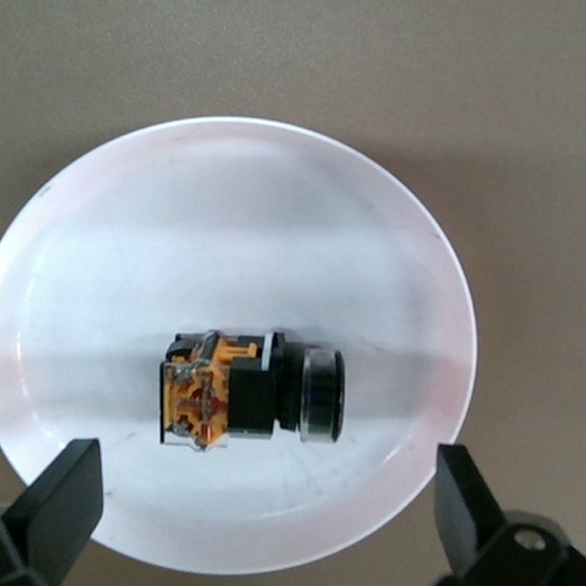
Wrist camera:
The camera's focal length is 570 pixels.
jaw tip to the plate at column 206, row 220 distance (cm): 9.0
tool-frame up/down offset to the switch (cm): 0.6 up
left or right from the jaws to the switch: left
fingers to the switch forward along the tool axis (cm): 4.0
